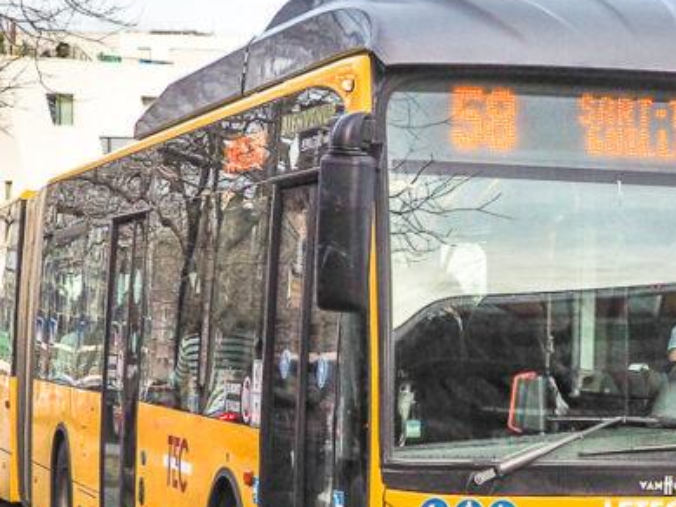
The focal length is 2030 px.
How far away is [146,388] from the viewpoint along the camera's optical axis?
11.7 m

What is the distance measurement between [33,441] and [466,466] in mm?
9646

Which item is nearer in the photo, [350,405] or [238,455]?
[350,405]

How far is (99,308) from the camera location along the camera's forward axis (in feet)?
44.2

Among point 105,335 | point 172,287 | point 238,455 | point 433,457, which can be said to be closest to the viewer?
point 433,457

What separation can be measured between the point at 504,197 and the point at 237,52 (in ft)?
10.7

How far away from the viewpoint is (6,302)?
18686mm

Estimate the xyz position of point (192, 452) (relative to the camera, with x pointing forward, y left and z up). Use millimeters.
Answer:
(10330, 735, -1006)

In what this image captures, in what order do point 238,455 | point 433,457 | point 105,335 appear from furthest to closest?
point 105,335, point 238,455, point 433,457

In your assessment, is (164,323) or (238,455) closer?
(238,455)

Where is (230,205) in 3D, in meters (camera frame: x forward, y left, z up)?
(9.89, 0.52, 0.23)

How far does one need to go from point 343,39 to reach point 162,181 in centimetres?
374

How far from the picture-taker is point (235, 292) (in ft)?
31.5

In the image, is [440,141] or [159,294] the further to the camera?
[159,294]

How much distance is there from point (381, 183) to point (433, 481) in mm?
1161

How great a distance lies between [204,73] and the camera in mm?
11616

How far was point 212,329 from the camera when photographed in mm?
10064

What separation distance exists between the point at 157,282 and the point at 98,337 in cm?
190

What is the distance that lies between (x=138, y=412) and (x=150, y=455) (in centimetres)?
45

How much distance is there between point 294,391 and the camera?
841 centimetres

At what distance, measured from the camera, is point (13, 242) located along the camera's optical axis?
18.7m

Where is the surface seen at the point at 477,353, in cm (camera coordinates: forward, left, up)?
(768, -53, -38)

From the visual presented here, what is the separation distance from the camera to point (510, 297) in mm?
7721
